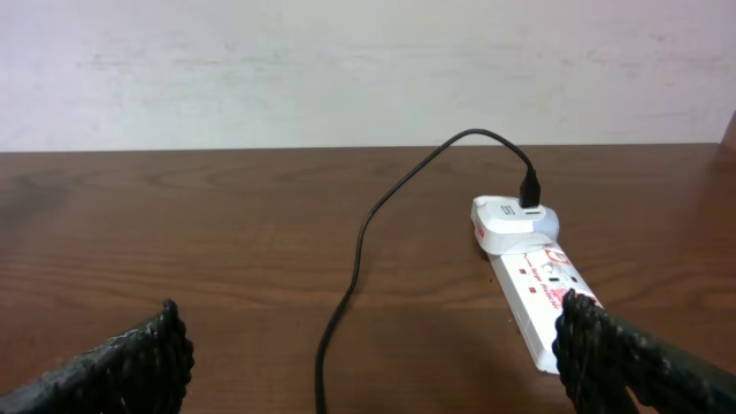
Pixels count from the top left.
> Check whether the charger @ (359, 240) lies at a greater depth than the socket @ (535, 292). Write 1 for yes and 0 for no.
1
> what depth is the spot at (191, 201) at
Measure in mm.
479 mm
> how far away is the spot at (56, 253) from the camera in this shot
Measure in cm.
39.5 cm
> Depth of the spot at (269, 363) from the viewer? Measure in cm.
27.4 cm
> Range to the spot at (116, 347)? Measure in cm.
7.4 cm
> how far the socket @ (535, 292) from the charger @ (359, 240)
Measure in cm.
17.5 cm
